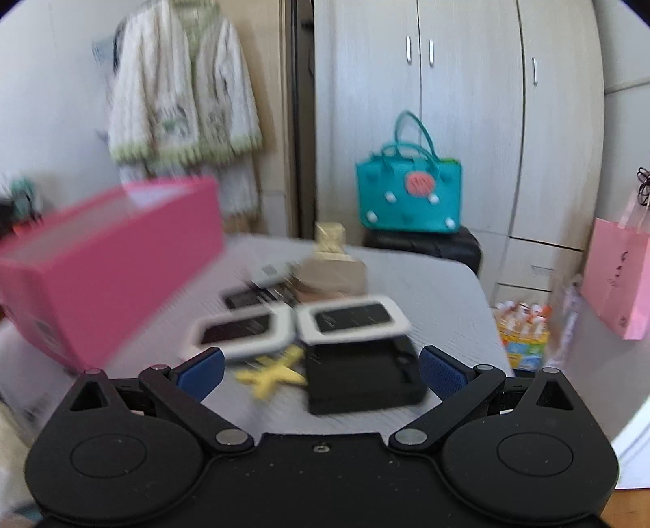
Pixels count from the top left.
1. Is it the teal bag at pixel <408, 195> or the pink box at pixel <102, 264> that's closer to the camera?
pink box
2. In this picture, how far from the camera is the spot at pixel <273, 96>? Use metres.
1.028
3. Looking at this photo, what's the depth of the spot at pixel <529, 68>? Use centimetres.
60.9
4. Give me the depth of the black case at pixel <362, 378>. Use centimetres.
20.1
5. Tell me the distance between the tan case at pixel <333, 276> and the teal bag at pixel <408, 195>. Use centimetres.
58.7
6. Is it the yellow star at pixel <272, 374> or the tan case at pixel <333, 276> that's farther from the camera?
tan case
